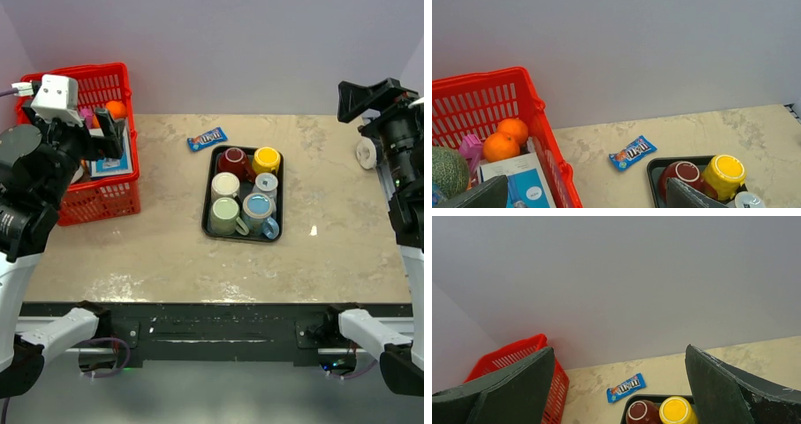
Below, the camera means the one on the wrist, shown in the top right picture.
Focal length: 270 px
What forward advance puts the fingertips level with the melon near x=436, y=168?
The approach depth from the fingertips to the melon near x=436, y=168 is about 19.3 cm.
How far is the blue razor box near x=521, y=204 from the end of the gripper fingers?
The distance from the fingertips to the blue razor box near x=521, y=204 is 37.8 cm.
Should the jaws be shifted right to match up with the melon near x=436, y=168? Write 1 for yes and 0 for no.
0
